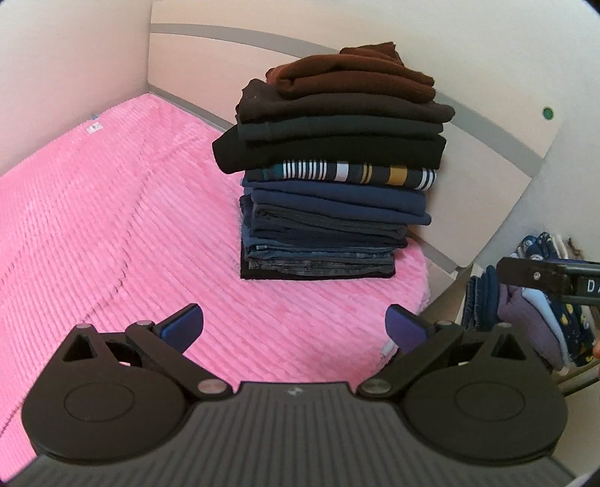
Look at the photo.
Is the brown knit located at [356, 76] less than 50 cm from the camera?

yes

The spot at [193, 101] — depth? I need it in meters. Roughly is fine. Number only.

0.95

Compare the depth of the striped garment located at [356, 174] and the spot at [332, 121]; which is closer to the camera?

spot at [332, 121]

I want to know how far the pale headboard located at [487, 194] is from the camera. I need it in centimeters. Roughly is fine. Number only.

51

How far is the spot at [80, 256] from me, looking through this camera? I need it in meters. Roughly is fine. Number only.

0.54

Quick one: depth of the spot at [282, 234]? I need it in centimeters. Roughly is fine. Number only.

49

